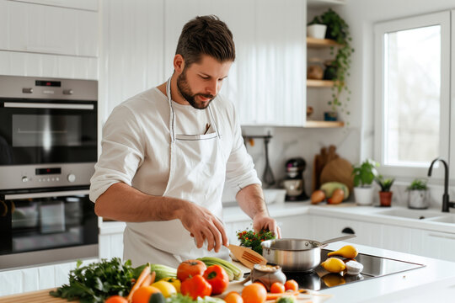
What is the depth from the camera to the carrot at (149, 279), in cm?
147.0
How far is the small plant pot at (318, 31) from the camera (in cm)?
428.1
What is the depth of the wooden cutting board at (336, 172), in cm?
435.5
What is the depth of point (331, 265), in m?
1.848
